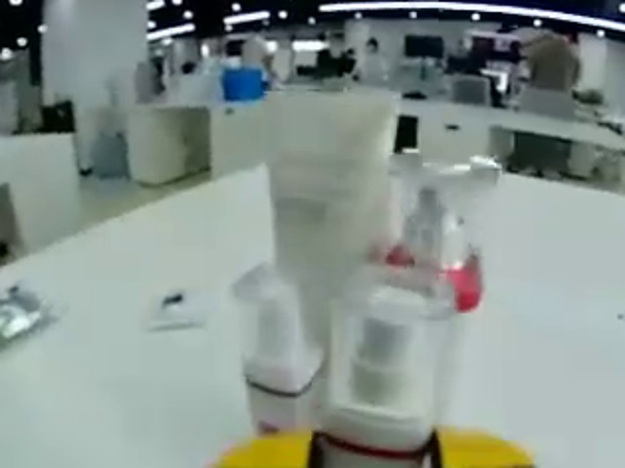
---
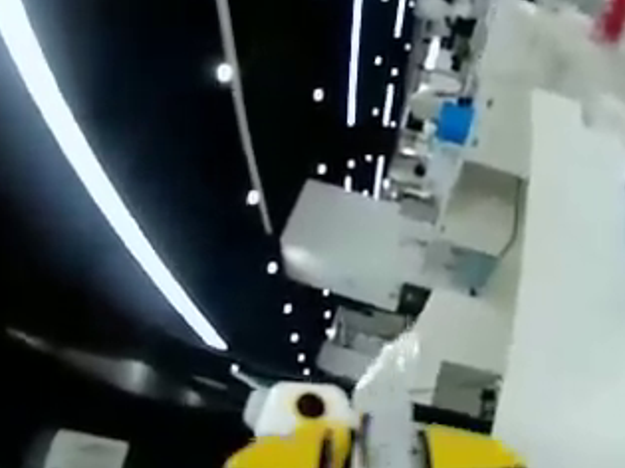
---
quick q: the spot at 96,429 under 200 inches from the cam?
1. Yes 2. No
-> 1
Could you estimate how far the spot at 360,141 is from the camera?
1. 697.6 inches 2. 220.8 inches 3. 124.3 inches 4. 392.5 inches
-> 2
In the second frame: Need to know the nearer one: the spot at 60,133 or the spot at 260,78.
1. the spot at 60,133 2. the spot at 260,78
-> 1
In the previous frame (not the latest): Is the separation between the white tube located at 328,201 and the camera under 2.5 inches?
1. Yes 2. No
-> 2
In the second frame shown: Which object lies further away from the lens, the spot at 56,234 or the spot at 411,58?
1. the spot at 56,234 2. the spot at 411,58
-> 2
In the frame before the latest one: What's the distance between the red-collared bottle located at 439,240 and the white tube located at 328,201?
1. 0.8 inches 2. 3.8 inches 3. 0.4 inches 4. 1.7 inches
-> 4
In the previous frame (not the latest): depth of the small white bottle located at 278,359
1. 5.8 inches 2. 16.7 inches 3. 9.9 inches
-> 1
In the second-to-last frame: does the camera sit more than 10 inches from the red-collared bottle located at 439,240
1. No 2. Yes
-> 1
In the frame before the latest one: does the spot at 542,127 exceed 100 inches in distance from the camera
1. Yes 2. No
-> 2
